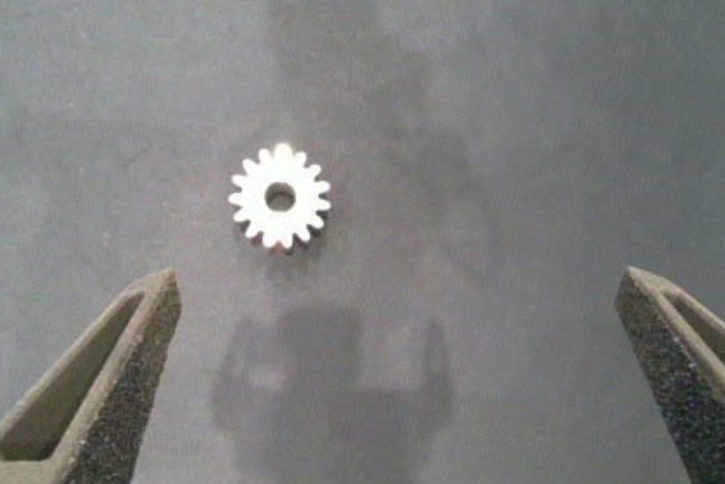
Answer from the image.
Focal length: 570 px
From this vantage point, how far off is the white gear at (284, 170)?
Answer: About 0.287 meters.
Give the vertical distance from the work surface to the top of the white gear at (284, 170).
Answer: Its top is 0.025 meters up.
